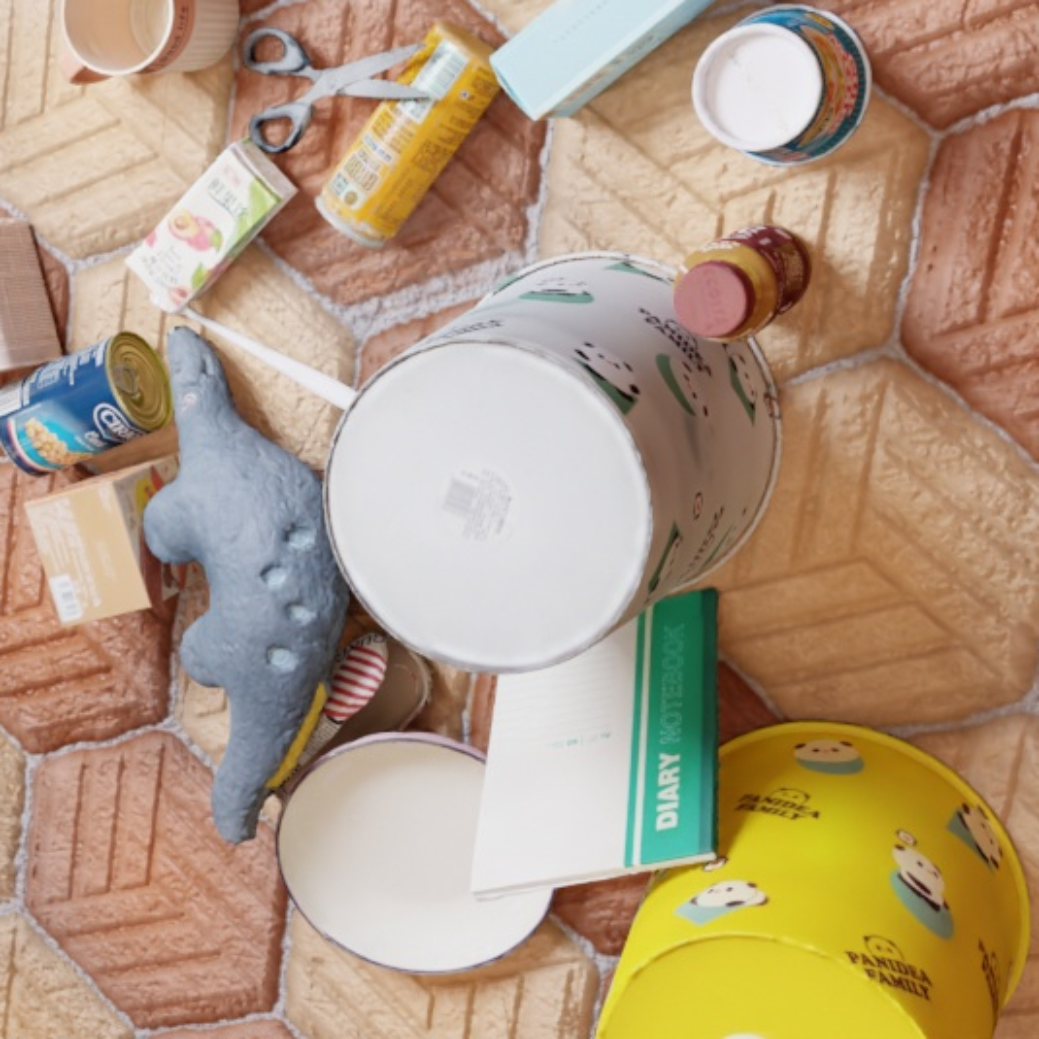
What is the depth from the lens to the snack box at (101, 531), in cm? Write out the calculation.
Opposite edges: (26, 514), (178, 468)
Actual size across the view ≈ 11.3 cm
Size in the image = √((178 − 26)² + (514 − 468)²) = 159 px
Focal length ≈ 1780 px
Depth = focal length × actual size ÷ size in the image = 1780 × 11.3 ÷ 159 = 126.5 cm
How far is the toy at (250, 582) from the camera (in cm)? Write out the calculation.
Opposite edges: (178, 327), (282, 759)
Actual size across the view ≈ 29.9 cm
Size in the image = √((282 − 178)² + (759 − 327)²) = 444 px
Depth = focal length × actual size ÷ size in the image = 1780 × 29.9 ÷ 444 = 119.9 cm
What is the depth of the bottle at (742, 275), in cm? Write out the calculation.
Opposite edges: (675, 282), (808, 282)
Actual size across the view ≈ 7.6 cm
Size in the image = 808 − 675 = 133 px
Depth = focal length × actual size ÷ size in the image = 1780 × 7.6 ÷ 133 = 101.7 cm
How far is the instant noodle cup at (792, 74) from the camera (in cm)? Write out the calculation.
Opposite edges: (692, 83), (871, 83)
Actual size across the view ≈ 10.3 cm
Size in the image = 871 − 692 = 179 px
Depth = focal length × actual size ÷ size in the image = 1780 × 10.3 ÷ 179 = 102.4 cm
